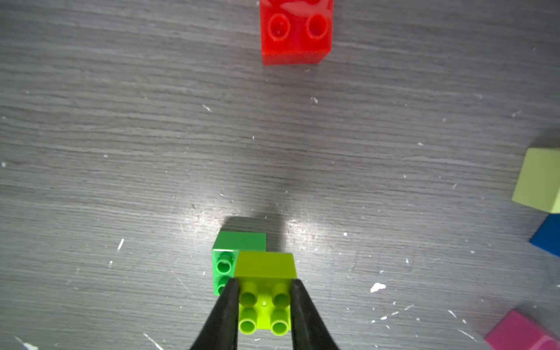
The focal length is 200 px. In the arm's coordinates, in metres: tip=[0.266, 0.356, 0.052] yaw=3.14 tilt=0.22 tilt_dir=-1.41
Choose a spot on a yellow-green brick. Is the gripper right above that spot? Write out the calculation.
Yellow-green brick: pixel (265, 270)
Spot straight below the gripper: (271, 288)
Offset right in the image ≈ -0.003 m
Offset up in the image ≈ 0.006 m
Image right, in the arm's axes = (cos(yaw), sin(yaw)) = (cos(3.14), sin(3.14)) = (-1.000, 0.002)
Image up, in the arm's axes = (-sin(yaw), cos(yaw)) = (-0.002, -1.000)
Move = offset right * image right + offset up * image up = -0.003 * (-1.000, 0.002) + 0.006 * (-0.002, -1.000) = (0.003, -0.006) m
Target = tip + move = (0.266, 0.356) + (0.003, -0.006) = (0.269, 0.350) m
Length of the move = sqrt(0.003^2 + (-0.006)^2) = 0.007 m
Lined up (within 0.02 m)? 0.007 < 0.02, so yes
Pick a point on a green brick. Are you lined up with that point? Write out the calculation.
Green brick: pixel (230, 242)
Spot straight below the gripper: (271, 288)
Offset right in the image ≈ -0.026 m
Offset up in the image ≈ 0.006 m
Image right, in the arm's axes = (cos(yaw), sin(yaw)) = (cos(3.14), sin(3.14)) = (-1.000, 0.002)
Image up, in the arm's axes = (-sin(yaw), cos(yaw)) = (-0.002, -1.000)
Move = offset right * image right + offset up * image up = -0.026 * (-1.000, 0.002) + 0.006 * (-0.002, -1.000) = (0.026, -0.006) m
Target = tip + move = (0.266, 0.356) + (0.026, -0.006) = (0.292, 0.350) m
Length of the move = sqrt(0.026^2 + (-0.006)^2) = 0.027 m
Lined up (within 0.02 m)? 0.027 >= 0.02, so no
